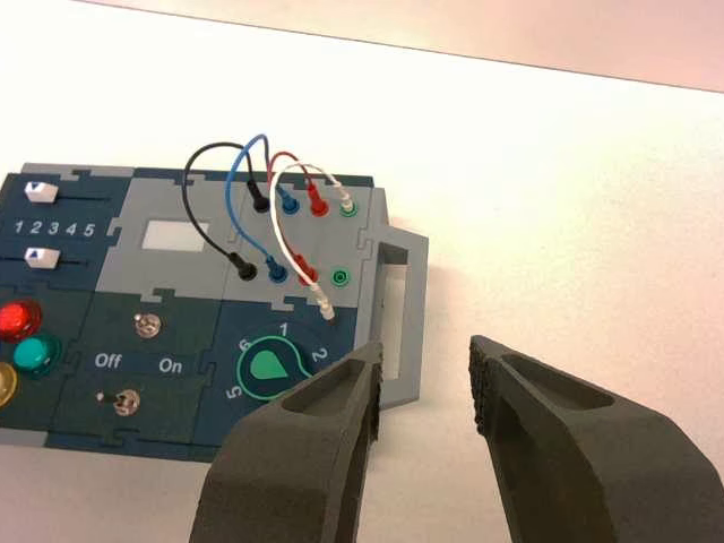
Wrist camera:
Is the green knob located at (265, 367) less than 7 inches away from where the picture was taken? no
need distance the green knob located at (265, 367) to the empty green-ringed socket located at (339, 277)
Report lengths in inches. 3.2
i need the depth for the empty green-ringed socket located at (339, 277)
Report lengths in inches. 13.8
